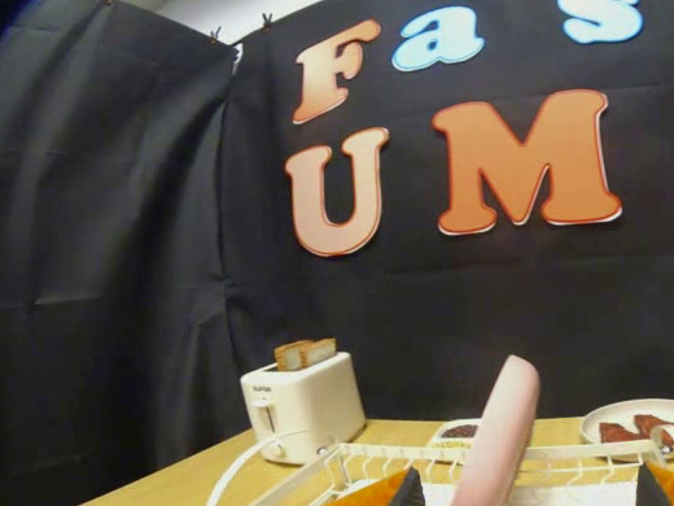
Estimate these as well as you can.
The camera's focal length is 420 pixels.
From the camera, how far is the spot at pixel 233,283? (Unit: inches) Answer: 45.1
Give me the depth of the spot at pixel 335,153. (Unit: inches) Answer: 39.3
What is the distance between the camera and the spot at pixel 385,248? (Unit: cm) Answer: 89.7
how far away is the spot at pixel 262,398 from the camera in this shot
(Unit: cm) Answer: 60.0
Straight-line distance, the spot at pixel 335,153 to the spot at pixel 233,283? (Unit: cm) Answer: 46.6
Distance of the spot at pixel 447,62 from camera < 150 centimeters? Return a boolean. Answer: True
